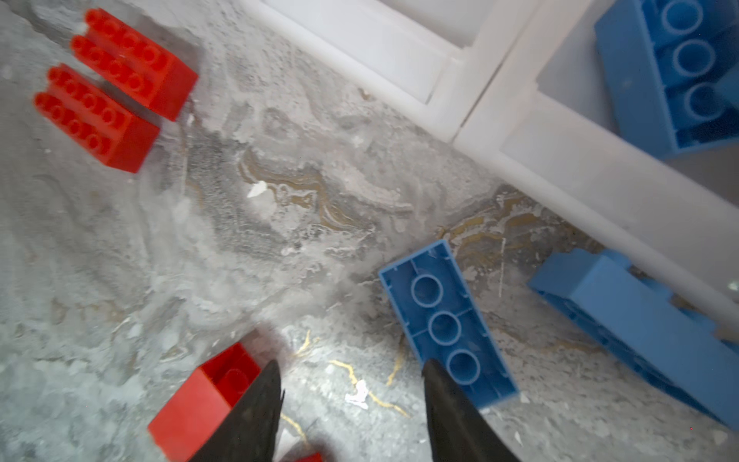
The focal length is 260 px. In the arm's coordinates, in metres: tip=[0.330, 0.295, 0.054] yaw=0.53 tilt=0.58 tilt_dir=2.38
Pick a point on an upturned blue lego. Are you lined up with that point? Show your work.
Upturned blue lego: at (443, 320)
Spot straight below the gripper: (363, 336)
Error right in the picture ≈ 0.038 m
Error up in the picture ≈ 0.012 m
Picture right, in the arm's axes = (cos(yaw), sin(yaw)) = (cos(0.53), sin(0.53)) = (0.863, 0.506)
Picture up, in the arm's axes = (-sin(yaw), cos(yaw)) = (-0.506, 0.863)
Move = error right × picture right + error up × picture up = 0.038 × (0.863, 0.506) + 0.012 × (-0.506, 0.863) = (0.027, 0.030) m
Target = tip + move = (0.330, 0.295) + (0.027, 0.030) = (0.357, 0.325) m
Distance to move = √(0.027² + 0.030²) = 0.040 m
Lined up (within 0.02 m)? 0.040 ≥ 0.02, so no
